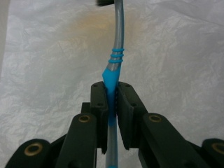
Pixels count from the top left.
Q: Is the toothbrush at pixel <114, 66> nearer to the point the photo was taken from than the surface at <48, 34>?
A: Yes.
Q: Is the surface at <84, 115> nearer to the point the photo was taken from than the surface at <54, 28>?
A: Yes.
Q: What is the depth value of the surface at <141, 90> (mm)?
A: About 182 millimetres.
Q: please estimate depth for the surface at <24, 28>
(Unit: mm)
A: About 184 millimetres.
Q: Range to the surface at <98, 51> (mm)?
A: About 184 millimetres.
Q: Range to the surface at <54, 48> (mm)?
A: About 178 millimetres.
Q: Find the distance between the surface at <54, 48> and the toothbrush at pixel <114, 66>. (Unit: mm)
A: About 116 millimetres.
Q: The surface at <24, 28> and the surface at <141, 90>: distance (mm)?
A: About 166 millimetres.
